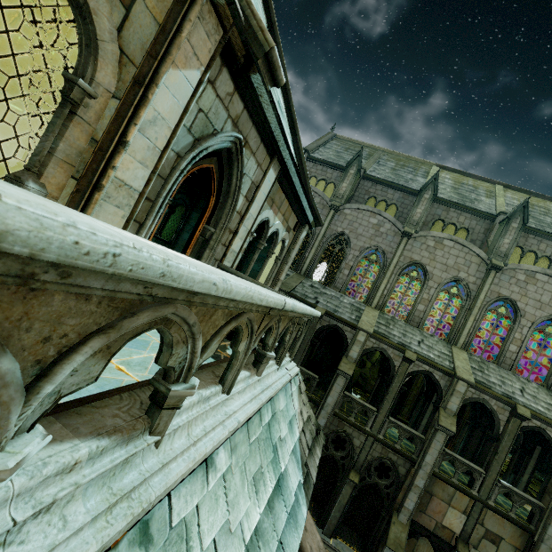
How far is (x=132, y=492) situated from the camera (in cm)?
148

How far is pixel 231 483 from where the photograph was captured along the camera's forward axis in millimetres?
2449

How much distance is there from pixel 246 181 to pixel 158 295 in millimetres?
4916

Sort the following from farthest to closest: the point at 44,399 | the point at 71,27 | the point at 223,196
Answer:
1. the point at 223,196
2. the point at 71,27
3. the point at 44,399

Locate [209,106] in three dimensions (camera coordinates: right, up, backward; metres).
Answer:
(-0.93, 2.37, -3.99)

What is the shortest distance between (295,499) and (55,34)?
18.4 meters

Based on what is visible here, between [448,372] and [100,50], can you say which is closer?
[100,50]

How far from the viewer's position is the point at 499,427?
15.8 meters

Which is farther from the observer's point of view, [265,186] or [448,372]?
[448,372]

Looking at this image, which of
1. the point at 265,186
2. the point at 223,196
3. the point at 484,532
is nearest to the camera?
the point at 223,196

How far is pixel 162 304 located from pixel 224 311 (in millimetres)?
678

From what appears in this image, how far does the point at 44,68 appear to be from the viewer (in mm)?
12378

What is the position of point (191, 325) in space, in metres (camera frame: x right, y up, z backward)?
(-0.45, -0.26, -1.52)

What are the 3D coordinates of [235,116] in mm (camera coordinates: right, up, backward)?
(-649, 2552, -4546)

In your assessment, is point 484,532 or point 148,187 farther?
point 484,532

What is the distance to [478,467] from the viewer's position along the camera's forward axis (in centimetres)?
1556

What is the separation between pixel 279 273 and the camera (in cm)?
1026

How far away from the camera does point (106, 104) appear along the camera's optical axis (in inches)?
115

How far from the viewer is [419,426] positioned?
61.5 feet

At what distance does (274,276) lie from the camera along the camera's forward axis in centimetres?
1006

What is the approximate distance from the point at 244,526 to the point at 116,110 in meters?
4.21

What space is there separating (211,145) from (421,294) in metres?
20.0

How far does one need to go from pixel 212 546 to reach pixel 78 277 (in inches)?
89.2
